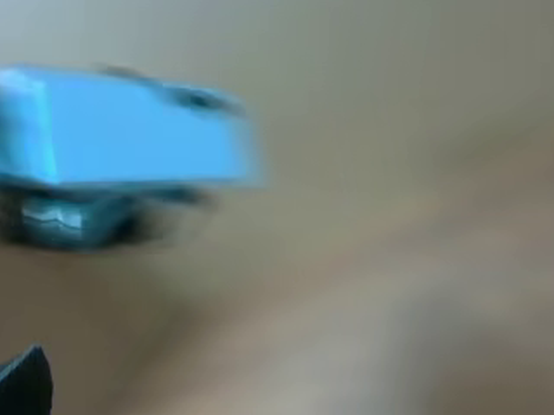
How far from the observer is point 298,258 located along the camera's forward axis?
2.786 feet

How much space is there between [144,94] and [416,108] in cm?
39.4

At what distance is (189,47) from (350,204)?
311 millimetres

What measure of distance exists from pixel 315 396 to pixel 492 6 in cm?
42.2

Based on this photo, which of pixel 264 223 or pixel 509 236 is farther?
pixel 264 223

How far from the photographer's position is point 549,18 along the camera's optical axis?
53.1 cm

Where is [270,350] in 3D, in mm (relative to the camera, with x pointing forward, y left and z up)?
(670, 5, -166)

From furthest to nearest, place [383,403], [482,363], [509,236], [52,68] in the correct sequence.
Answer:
[52,68] → [509,236] → [383,403] → [482,363]

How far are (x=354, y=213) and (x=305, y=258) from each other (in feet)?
0.317

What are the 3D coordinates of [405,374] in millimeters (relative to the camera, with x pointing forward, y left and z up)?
(447, -103, -133)

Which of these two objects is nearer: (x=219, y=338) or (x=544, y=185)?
(x=544, y=185)

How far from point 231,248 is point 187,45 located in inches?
14.49

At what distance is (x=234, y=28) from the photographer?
70.6 centimetres

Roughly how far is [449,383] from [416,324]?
0.091m

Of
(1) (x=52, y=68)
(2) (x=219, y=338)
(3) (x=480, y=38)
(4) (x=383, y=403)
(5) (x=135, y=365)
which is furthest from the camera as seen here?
(5) (x=135, y=365)

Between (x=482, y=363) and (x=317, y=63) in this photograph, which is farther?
(x=317, y=63)

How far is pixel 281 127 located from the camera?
77.0 centimetres

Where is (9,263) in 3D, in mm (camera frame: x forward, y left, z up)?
(1049, 475, -99)

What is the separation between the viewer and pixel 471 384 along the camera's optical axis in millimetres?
384

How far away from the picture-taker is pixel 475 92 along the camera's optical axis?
2.016 ft

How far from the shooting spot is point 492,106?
2.017 feet

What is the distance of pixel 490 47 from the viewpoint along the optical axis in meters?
0.575

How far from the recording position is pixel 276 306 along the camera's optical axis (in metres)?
0.764
